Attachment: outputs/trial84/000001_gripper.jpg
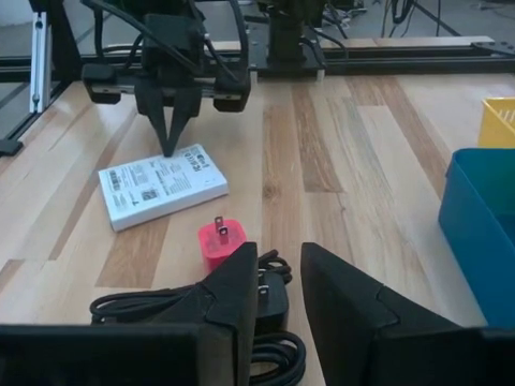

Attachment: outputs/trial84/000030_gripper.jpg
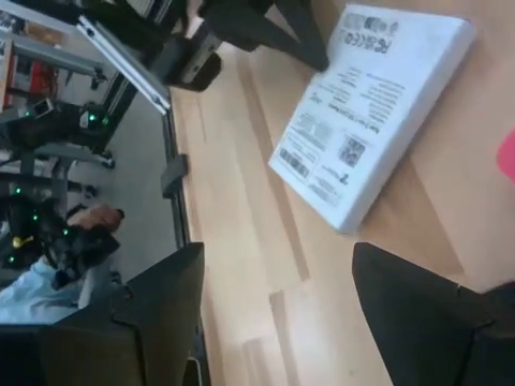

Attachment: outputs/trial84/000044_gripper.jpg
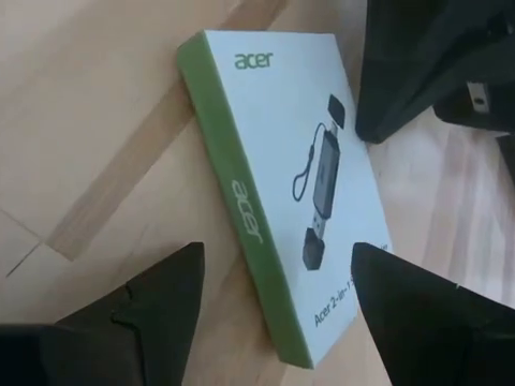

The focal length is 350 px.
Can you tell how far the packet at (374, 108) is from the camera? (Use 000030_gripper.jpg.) 192 mm, roughly.
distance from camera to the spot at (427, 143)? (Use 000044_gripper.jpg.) Close to 240 mm.
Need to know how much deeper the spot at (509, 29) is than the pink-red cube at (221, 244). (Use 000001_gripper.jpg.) It's 2979 mm deeper.
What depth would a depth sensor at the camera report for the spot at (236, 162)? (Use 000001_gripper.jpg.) I'd say 399 mm.
